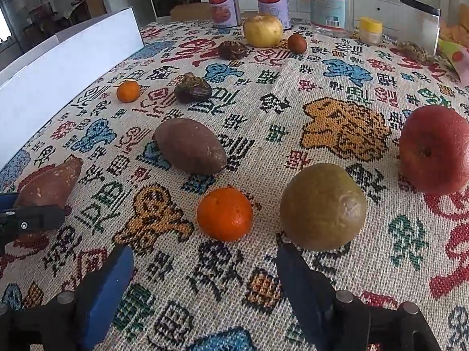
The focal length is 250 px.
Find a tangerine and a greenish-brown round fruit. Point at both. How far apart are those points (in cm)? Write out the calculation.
Tangerine: at (225, 214), depth ≈ 13.8 cm
Greenish-brown round fruit: at (323, 206), depth ≈ 11.0 cm
Offset across the image ≈ 4.6 cm
Depth offset = 13.8 - 11.0 = 2.8 cm
Straight-line distance = √(offset across the image² + depth offset²) = √(4.6² + 2.8²) = 5.4 cm
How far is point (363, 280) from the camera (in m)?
0.114
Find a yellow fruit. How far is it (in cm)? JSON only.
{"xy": [263, 30], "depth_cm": 31.6}
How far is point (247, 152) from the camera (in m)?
0.198
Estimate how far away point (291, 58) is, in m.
0.306
